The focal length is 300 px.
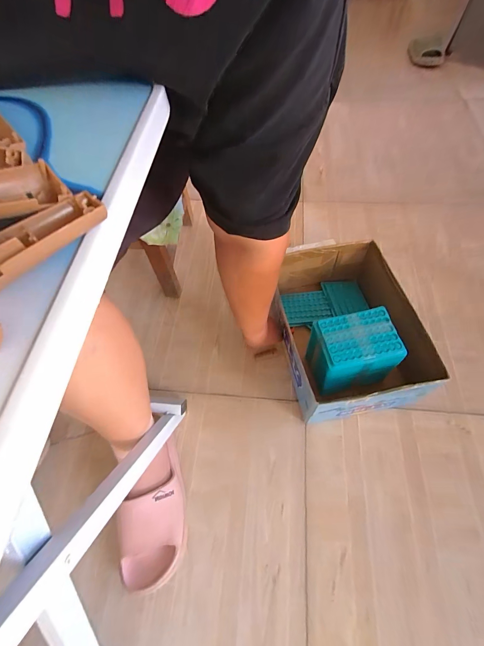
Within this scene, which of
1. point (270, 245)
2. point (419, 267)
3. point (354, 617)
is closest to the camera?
point (270, 245)

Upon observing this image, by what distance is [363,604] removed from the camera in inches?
17.32

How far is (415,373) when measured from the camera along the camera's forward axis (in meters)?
0.522

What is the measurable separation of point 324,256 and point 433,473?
0.443m

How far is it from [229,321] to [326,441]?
1.029 ft

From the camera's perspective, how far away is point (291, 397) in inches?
23.64

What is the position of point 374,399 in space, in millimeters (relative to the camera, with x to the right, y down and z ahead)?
(217, 125, 490)

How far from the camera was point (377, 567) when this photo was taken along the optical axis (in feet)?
1.503

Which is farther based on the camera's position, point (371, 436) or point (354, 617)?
point (371, 436)

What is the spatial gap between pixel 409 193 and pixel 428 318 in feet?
1.573

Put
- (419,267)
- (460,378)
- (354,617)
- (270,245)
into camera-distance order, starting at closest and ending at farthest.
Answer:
(270,245), (354,617), (460,378), (419,267)

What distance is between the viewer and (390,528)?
1.586 ft

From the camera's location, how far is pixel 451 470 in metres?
0.520

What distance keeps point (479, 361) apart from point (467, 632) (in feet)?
1.435

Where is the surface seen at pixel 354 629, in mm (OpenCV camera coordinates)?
(162, 440, 429)

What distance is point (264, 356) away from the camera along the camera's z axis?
64.6cm

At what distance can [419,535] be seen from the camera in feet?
1.571

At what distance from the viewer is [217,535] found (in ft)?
1.593

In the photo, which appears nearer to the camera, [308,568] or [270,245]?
[270,245]

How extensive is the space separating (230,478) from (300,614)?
0.685 ft

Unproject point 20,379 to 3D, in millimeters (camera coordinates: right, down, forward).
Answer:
(-62, 16, 84)

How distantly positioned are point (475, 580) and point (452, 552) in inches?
1.55

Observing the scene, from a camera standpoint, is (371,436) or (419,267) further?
(419,267)
